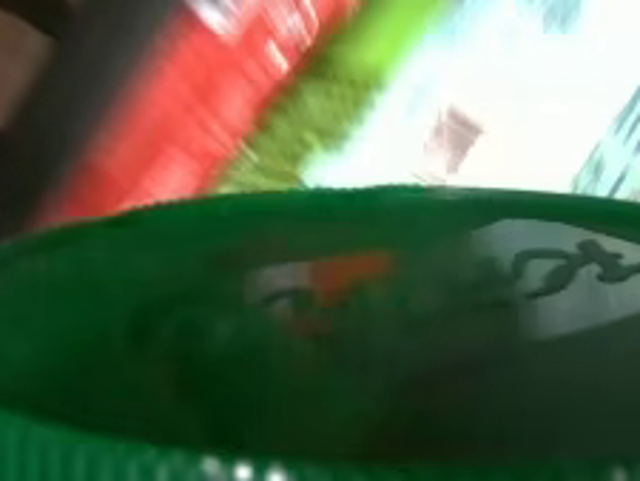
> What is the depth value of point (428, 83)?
21.6 centimeters
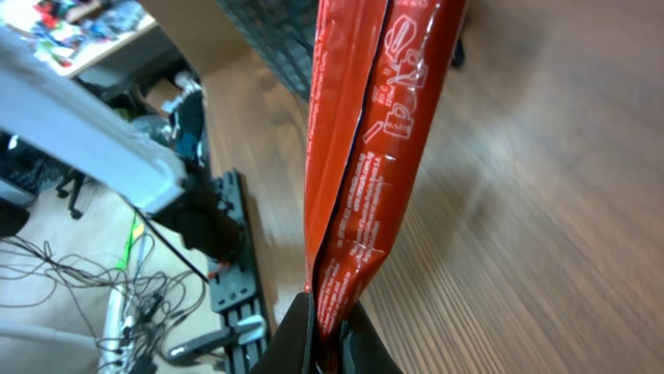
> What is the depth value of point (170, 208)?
37.1 centimeters
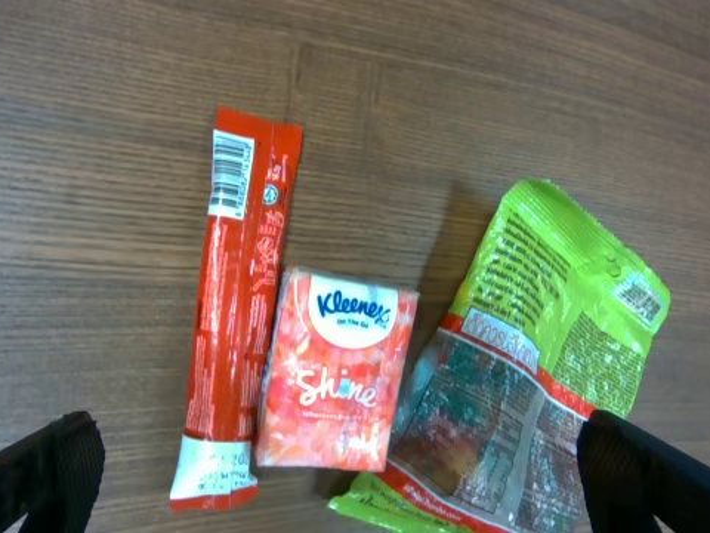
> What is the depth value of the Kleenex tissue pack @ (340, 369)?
18.1 centimeters
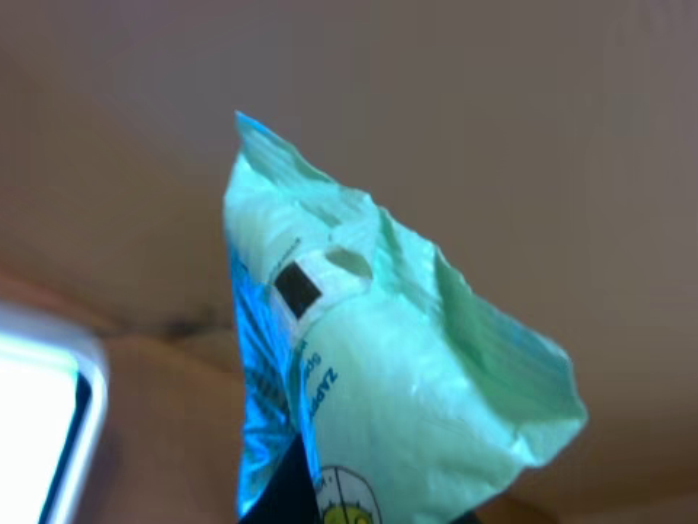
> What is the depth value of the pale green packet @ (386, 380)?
6.5 centimeters
